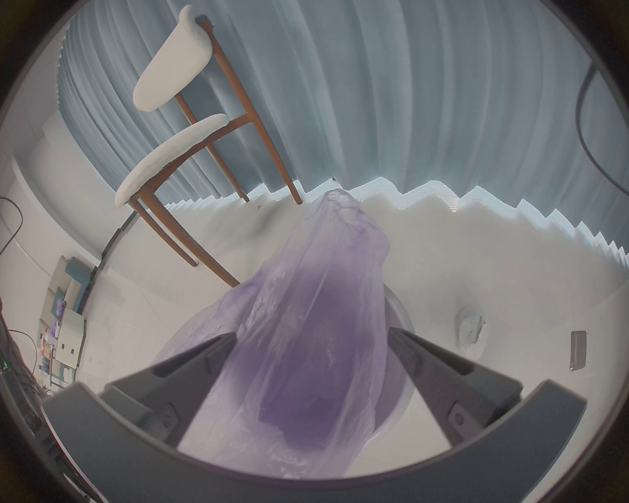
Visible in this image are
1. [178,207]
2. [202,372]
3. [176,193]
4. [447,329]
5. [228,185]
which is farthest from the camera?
[178,207]

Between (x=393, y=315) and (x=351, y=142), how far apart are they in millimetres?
529

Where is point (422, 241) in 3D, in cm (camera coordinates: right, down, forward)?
(32.6, -3.3, 45.7)

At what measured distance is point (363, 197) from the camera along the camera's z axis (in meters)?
0.642

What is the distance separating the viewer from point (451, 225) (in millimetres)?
455

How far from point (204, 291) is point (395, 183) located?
0.833 meters

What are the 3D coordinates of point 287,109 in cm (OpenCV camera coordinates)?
(-8.4, -46.3, 45.0)

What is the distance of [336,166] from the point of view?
0.577 metres

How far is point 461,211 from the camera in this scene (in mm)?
471

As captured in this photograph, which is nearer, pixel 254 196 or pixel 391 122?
pixel 391 122

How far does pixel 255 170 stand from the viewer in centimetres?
78.7

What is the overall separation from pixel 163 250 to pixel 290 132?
3.697 feet

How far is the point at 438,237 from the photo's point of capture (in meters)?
0.445

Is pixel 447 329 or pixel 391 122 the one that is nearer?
pixel 447 329

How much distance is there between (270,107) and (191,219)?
0.953 meters

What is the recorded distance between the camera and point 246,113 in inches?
16.03

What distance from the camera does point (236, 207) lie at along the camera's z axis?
0.887 m

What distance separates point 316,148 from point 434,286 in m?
0.606

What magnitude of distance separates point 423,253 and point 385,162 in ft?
1.152

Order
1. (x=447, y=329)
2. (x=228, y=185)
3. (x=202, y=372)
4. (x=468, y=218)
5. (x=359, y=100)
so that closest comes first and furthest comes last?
1. (x=202, y=372)
2. (x=447, y=329)
3. (x=359, y=100)
4. (x=468, y=218)
5. (x=228, y=185)

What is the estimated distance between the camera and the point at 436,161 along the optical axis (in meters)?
0.473

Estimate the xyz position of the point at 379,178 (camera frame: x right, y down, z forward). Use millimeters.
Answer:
(274, -305, 651)

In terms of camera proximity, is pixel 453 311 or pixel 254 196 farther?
pixel 254 196
